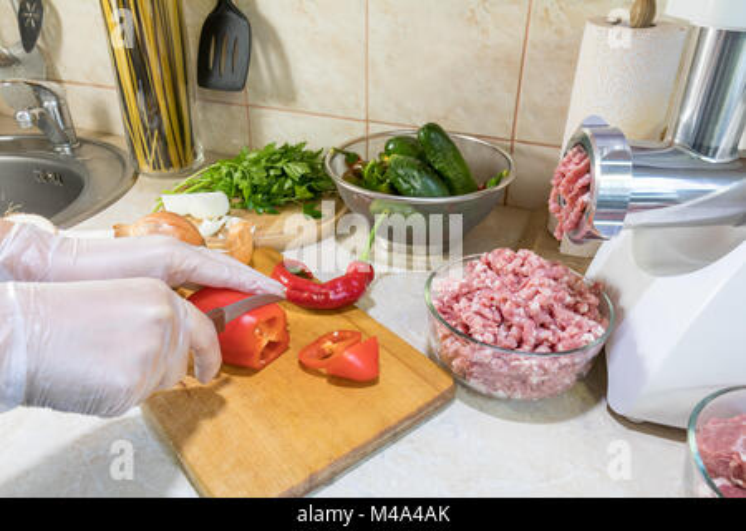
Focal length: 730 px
Along the viewing direction, how far away is point x=723, y=32? (in cm) Answer in a sentence.

The image puts point x=723, y=32 at a depth of 57 cm.

How far back from the lens is the fresh green herbs seen at x=266, y=180? (in cm) Answer in a sentence.

From the lens, the fresh green herbs seen at x=266, y=180 are about 95 cm away.

How far does the metal bowl of cucumbers seen at x=421, y=183 lie from the point of view of this shot? (in cm) Answer in a sentence.

From where the picture was taken, the metal bowl of cucumbers seen at x=421, y=183 is about 84 cm away.

Distance from camera to point x=725, y=35: does it exceed 31 cm?

Yes.

Depth estimate for the paper towel roll seen at x=625, y=83, please. (in cm) Answer in a sentence.

The distance between the lens and the paper towel roll seen at x=625, y=83 is 77 cm.

Tell me how far into the scene the sliced red pepper seen at x=247, y=329 sits, measured from the camera. (in cm) Answer in a sentence.

The distance from the camera to the sliced red pepper seen at x=247, y=329 is 70 cm.

Which is farther from the spot the photo was taken from, the minced meat in bowl seen at x=516, y=324 or point x=402, y=123? Answer in a sentence.

Of the minced meat in bowl seen at x=516, y=324 and point x=402, y=123, the camera is farther from point x=402, y=123.

Where along the depth axis is point x=219, y=445, counting from the camera? (in cm) Answer in a sentence.

Point x=219, y=445 sits 64 cm from the camera.

